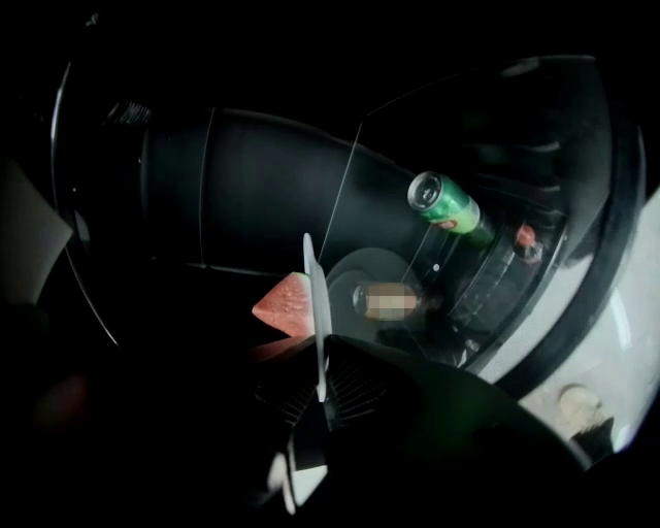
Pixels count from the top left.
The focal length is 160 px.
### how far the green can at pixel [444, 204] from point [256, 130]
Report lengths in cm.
28

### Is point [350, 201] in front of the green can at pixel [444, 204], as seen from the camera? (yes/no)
No

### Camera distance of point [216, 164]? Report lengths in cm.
19

